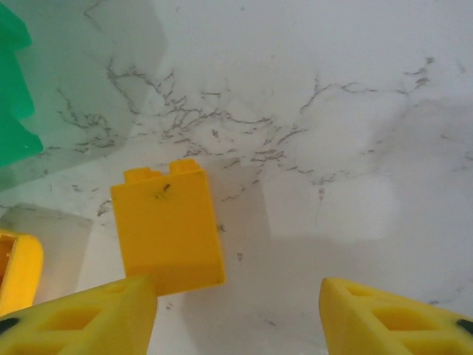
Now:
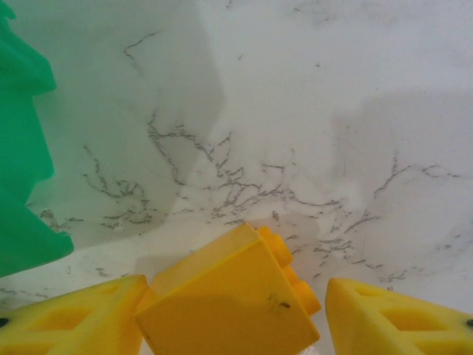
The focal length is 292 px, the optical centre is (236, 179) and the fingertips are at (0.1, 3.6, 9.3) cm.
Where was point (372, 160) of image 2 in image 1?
[296, 83]
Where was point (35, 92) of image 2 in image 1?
[15, 46]
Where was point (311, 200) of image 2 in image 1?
[245, 118]
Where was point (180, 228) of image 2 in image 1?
[137, 149]
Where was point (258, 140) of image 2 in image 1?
[196, 73]
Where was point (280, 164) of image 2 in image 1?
[216, 91]
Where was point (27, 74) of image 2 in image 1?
[8, 31]
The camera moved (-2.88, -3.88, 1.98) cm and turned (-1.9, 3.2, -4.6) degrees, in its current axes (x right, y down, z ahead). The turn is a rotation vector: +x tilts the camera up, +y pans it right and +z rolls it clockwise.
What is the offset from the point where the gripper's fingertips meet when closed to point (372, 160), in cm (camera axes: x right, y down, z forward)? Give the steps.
In image 1: (296, 83)
Lens distortion: small
Corrected for the turn = (296, 83) rotated by (1.9, -3.2, 4.6) degrees = (288, 78)
Parallax in x = 288 - 372 = -84 px
Pixels from centre = 288 - 236 = 52 px
Depth = (focal length * move right - pixels from centre * move ahead) / parallax = (292 * (-2.88) - 52 * 1.98) / (-84) = (-840.96 - 102.96) / (-84) = -943.92 / (-84) = 11.2 cm
Right of the camera = (x - centre x) * depth / focal length = (372 - 236) * 11.2 / 292 = 5.2 cm
Down from the camera = (y - centre y) * depth / focal length = (160 - 179) * 11.2 / 292 = -0.7 cm
From the fingertips = (right, down, depth) - fingertips = (5.2, -0.7, 11.2) - (0.1, 3.6, 9.3) = (5.1, -4.3, 1.9) cm
Between the fingers? no
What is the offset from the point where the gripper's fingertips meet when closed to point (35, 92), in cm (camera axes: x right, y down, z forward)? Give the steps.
In image 1: (15, 46)
Lens distortion: small
Corrected for the turn = (15, 46) rotated by (1.9, -3.2, 4.6) degrees = (-3, 9)
Parallax in y = 9 - 92 = -83 px
Pixels from centre = 9 - 179 = -170 px
Depth = (focal length * move down - pixels from centre * move ahead) / parallax = (292 * (-3.88) - (-170) * 1.98) / (-83) = (-1132.96 - (-336.6)) / (-83) = -796.36 / (-83) = 9.6 cm
Right of the camera = (x - centre x) * depth / focal length = (35 - 236) * 9.6 / 292 = -6.6 cm
Down from the camera = (y - centre y) * depth / focal length = (92 - 179) * 9.6 / 292 = -2.9 cm
From the fingertips = (right, down, depth) - fingertips = (-6.6, -2.9, 9.6) - (0.1, 3.6, 9.3) = (-6.7, -6.5, 0.3) cm
Between the fingers? no
